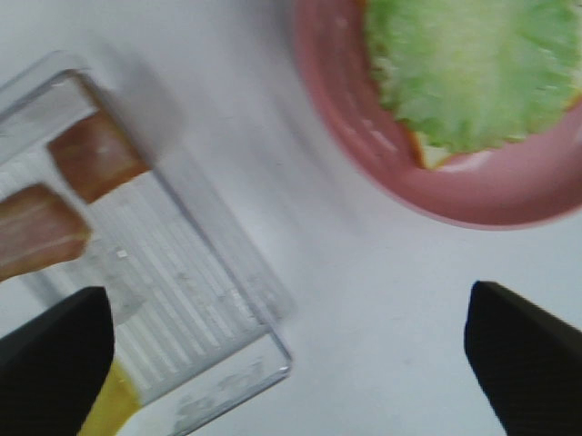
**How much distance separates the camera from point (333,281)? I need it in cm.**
28.6 cm, roughly.

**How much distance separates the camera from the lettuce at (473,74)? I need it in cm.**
24.2 cm, roughly.

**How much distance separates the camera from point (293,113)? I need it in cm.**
27.1 cm, roughly.

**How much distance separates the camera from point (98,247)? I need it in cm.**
28.0 cm, roughly.

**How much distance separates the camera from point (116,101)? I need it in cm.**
26.7 cm, roughly.

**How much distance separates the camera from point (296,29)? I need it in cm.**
26.4 cm, roughly.

